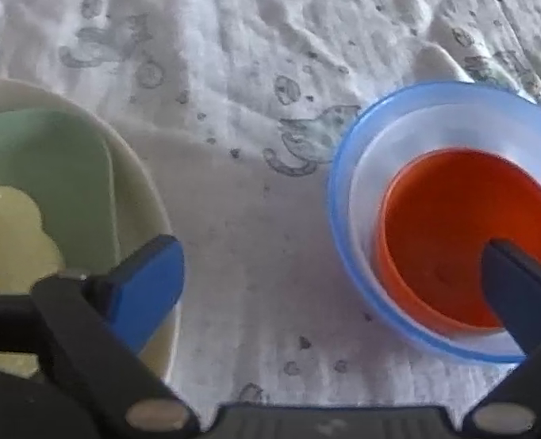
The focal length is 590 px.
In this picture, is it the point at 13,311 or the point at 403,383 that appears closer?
the point at 13,311

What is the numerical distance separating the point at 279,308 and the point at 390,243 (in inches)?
1.98

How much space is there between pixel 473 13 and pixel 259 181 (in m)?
0.160

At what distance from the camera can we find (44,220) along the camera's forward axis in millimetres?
208

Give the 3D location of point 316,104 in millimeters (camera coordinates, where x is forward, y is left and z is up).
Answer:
(252, -20, 50)

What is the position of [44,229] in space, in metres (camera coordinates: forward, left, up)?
(0.206, 0.083, -0.006)

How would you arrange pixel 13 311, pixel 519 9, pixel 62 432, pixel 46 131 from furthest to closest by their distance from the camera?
1. pixel 519 9
2. pixel 46 131
3. pixel 13 311
4. pixel 62 432

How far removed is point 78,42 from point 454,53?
0.184 meters

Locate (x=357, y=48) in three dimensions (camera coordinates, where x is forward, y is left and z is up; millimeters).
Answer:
(270, -41, 81)

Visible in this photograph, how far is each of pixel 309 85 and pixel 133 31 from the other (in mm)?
89

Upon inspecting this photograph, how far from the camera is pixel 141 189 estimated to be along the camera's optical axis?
203mm

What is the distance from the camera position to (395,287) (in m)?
0.172

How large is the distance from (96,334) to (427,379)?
0.141 meters

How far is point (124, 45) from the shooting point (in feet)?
0.858

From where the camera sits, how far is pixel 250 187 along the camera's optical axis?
0.753ft

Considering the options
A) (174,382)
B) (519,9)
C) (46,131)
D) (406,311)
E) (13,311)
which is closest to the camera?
(13,311)

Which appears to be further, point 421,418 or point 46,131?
point 46,131

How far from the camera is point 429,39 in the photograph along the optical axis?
27.7 centimetres

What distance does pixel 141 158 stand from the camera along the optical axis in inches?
9.18

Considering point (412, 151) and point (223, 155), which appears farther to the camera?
point (223, 155)

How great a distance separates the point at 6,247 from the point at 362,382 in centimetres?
13.2

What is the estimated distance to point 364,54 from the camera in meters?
0.269

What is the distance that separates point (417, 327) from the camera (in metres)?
0.169
